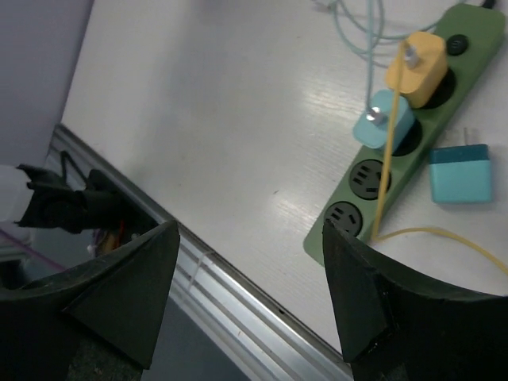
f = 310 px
Q1. With respect to the gripper's fingertips, which is closer: the yellow plug at 424,71 or the green power strip?
A1. The yellow plug

Q2. To come in line with the gripper, should the socket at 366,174 be moved right or left in this photo?
A2. Left

Q3. To be centred horizontally in the shot, must the teal plug at 461,171 move to the right or to the left?
A3. Left

Q4. Does moving the gripper forward 7 cm result in the fingertips stopping short of the socket? (Y/N)
A4. Y

